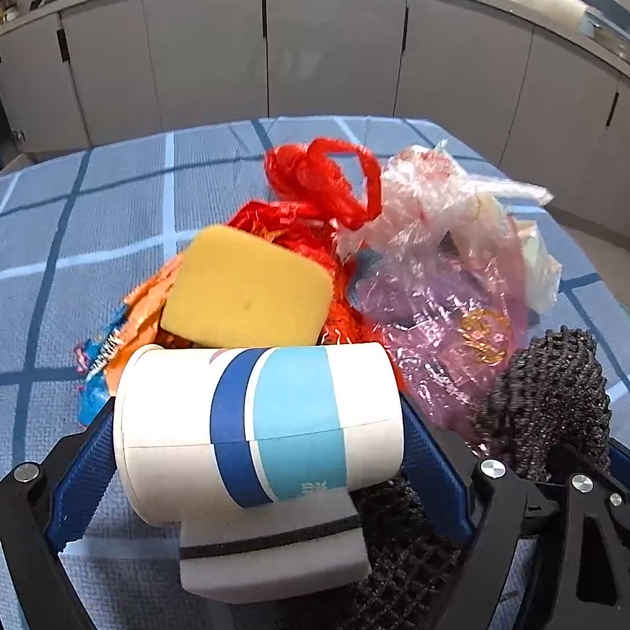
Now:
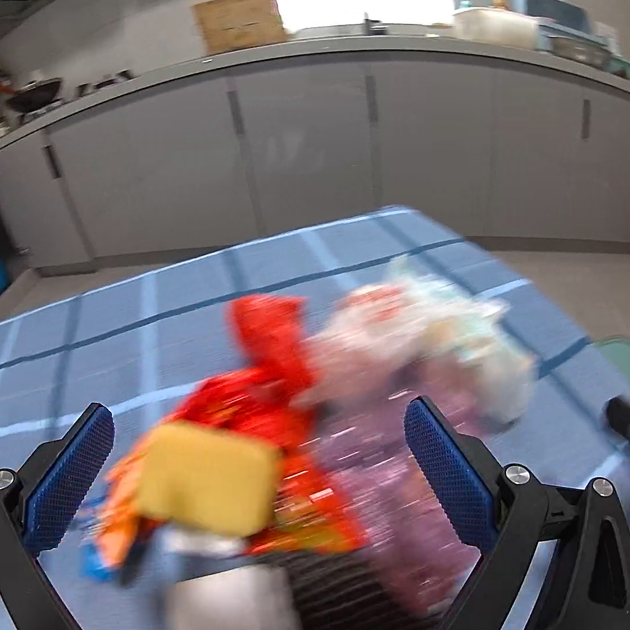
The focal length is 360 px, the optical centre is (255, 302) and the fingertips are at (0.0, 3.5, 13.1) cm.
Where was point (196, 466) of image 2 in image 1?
[247, 274]
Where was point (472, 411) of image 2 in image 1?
[501, 297]
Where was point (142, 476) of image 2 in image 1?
[176, 285]
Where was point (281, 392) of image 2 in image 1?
[323, 233]
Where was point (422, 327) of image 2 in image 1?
[471, 192]
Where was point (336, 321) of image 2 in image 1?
[393, 169]
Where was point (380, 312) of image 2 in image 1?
[431, 171]
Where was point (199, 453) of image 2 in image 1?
[252, 259]
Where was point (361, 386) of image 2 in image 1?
[406, 239]
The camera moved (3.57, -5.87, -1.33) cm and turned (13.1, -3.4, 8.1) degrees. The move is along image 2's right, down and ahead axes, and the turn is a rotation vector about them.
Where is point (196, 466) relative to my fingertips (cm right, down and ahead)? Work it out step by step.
Match in image 1: (247, 274)
Lens distortion: too large to triangulate
Depth ≈ 16.7 cm
Right of the camera ≈ -3.0 cm
Down from the camera ≈ 8.4 cm
Offset = (right, down, depth) − fingertips = (-3.0, 8.4, 16.7) − (0.0, 3.5, 13.1) = (-3.0, 4.9, 3.6) cm
Between the fingers? no
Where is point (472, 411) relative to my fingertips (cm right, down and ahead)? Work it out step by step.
Match in image 1: (501, 297)
Lens distortion: too large to triangulate
Depth ≈ 21.3 cm
Right of the camera ≈ 15.4 cm
Down from the camera ≈ 7.8 cm
Offset = (right, down, depth) − fingertips = (15.4, 7.8, 21.3) − (0.0, 3.5, 13.1) = (15.4, 4.3, 8.2) cm
Between the fingers? no
